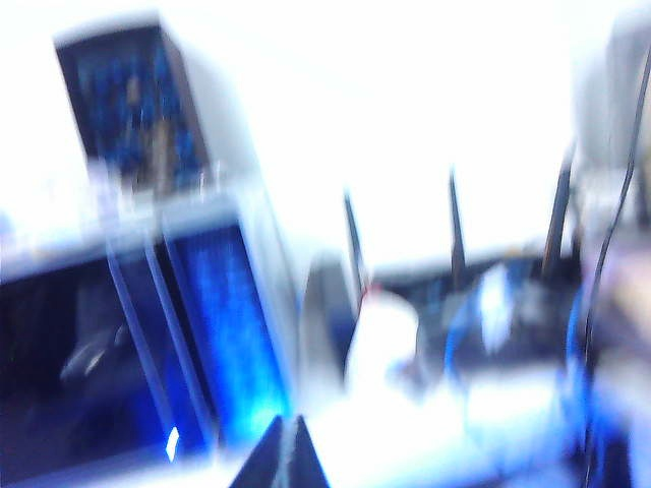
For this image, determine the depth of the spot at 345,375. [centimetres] 62.0cm
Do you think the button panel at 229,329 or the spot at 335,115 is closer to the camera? The button panel at 229,329
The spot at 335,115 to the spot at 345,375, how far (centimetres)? 47.8cm
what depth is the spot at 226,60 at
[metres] 0.994m
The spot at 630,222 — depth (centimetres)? 62.9cm
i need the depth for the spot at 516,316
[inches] 22.2in
